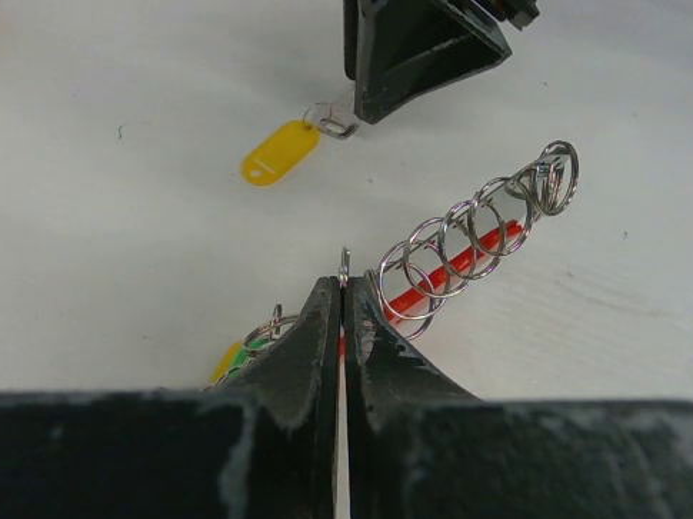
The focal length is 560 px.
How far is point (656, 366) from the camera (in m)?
0.239
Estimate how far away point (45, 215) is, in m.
0.268
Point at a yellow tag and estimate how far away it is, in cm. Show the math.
Pixel: (283, 149)
Edges: (247, 181), (312, 124)
Apparent span = √((312 − 247)² + (181 − 124)²) = 86 px
Physical span ≈ 4.8 cm
Depth = focal length × physical span / apparent span = 560 × 4.8 / 86 = 31.3 cm
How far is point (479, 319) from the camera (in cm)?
24.8
